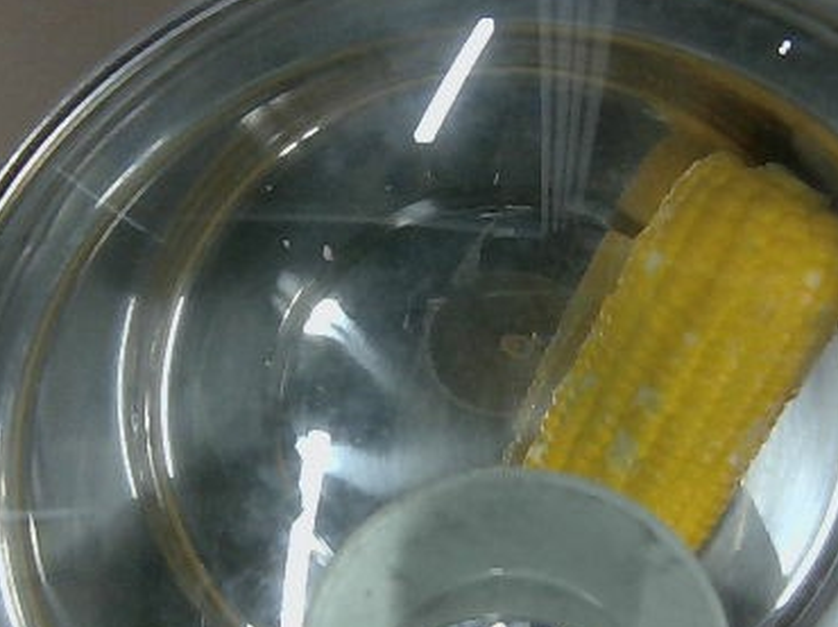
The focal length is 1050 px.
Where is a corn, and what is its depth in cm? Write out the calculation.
Position in the image: (737, 284)
Edge pixels: (610, 290), (786, 398)
Size in the image = sqrt((786 - 610)**2 + (398 - 290)**2) = 206 px
Physical size ~ 4.7 cm
Depth = focal length * physical size / size in the image = 1050 * 4.7 / 206 = 24.0 cm
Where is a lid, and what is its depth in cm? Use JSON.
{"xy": [254, 299], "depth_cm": 27.9}
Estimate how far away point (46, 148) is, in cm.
18.7
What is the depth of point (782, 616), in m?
0.300
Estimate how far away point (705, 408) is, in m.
0.233
